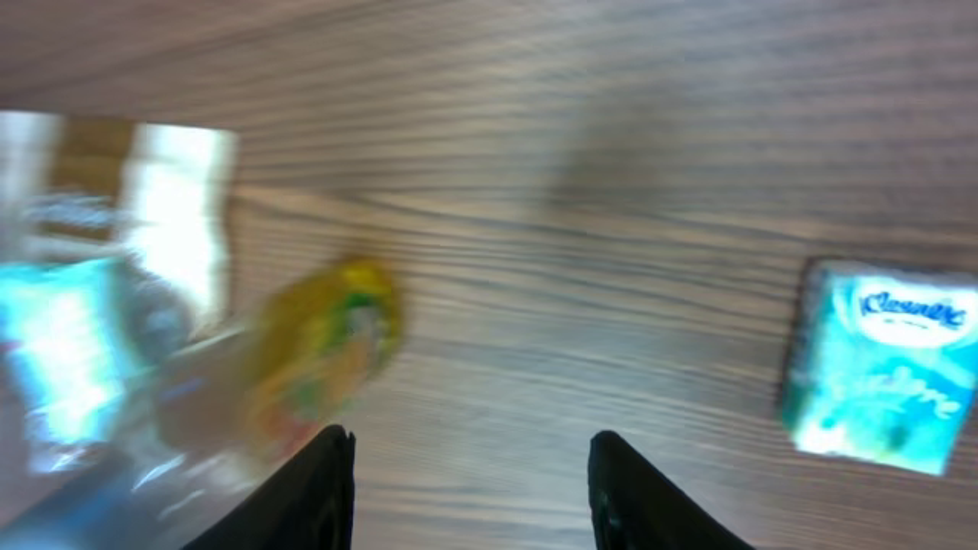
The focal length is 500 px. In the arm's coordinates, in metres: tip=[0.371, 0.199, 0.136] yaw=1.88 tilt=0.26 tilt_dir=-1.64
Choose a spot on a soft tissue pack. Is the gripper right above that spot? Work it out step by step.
Soft tissue pack: at (884, 352)
Spot straight below the gripper: (560, 250)
Gap right in the image ≈ 0.121 m
Gap up in the image ≈ -0.021 m
Image right, in the arm's axes = (cos(yaw), sin(yaw)) = (cos(1.88), sin(1.88)) = (-0.304, 0.953)
Image up, in the arm's axes = (-sin(yaw), cos(yaw)) = (-0.953, -0.304)
Move = gap right × image right + gap up × image up = 0.121 × (-0.304, 0.953) + (-0.021) × (-0.953, -0.304) = (-0.017, 0.122) m
New position = tip + move = (0.371, 0.199) + (-0.017, 0.122) = (0.354, 0.321) m
Length of the move = √((-0.017)² + 0.122²) = 0.123 m
Lined up (within 0.02 m)? 0.123 ≥ 0.02, so no
